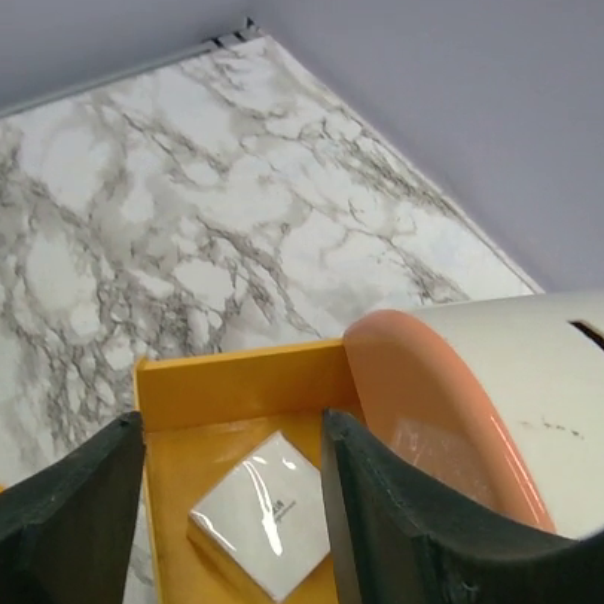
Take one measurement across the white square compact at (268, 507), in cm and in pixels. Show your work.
Actual size ≈ 5.5 cm
Edge pixels: (230, 470), (321, 560)
Size in the image = √((321 - 230)² + (560 - 470)²) = 128 px
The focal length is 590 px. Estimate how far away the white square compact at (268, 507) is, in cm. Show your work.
Depth = focal length × actual size / size in the image = 590 × 5.5 / 128 = 25.4 cm
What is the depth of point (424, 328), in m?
0.217
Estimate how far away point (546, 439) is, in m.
0.170
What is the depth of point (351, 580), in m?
0.101
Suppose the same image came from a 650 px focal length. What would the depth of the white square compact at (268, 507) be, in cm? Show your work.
Depth = focal length × actual size / size in the image = 650 × 5.5 / 128 = 27.9 cm
